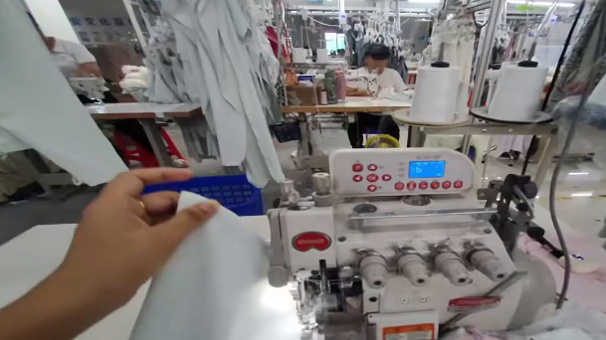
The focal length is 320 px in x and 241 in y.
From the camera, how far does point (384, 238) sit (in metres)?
0.276

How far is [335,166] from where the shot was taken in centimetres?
32.8

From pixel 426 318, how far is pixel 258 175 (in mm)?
900

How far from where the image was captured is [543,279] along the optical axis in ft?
0.978

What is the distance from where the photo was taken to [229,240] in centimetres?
29.3

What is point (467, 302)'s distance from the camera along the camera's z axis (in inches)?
11.19

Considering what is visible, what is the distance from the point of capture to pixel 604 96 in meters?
0.372

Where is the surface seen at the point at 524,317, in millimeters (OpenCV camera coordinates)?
(261, 232, 310)

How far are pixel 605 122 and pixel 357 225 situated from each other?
1.184 ft

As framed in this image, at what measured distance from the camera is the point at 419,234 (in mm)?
273

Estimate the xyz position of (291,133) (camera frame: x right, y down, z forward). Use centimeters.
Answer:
(-6.0, -33.7, 237.2)

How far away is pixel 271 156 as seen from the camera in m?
1.096

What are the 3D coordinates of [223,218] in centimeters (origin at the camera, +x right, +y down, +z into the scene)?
(-6.7, 5.8, 29.7)

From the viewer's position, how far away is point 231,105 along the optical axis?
98.7 centimetres
